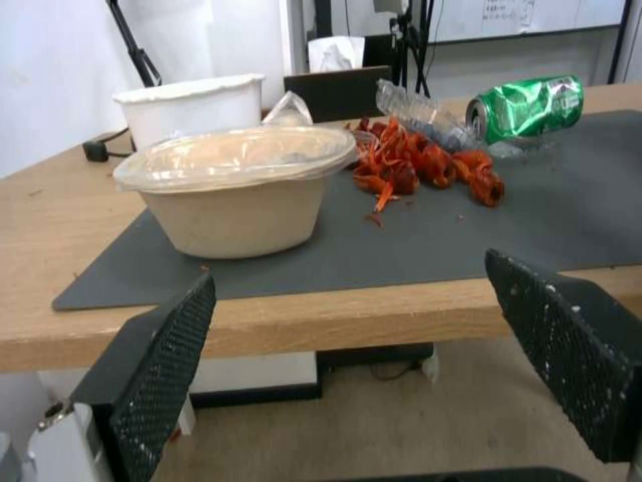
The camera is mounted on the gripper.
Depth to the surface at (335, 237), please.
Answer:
About 30.5 cm.
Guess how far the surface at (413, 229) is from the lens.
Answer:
Somewhere near 30.4 cm.
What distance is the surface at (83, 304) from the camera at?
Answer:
It's roughly 25.7 cm from the lens.
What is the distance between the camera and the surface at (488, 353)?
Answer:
Approximately 127.5 cm.
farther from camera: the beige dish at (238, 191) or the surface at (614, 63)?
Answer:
The surface at (614, 63) is the more distant one.
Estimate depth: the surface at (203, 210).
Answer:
It's about 24.8 cm away.
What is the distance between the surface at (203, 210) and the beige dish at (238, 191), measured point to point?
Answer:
Estimated: 3.3 cm.
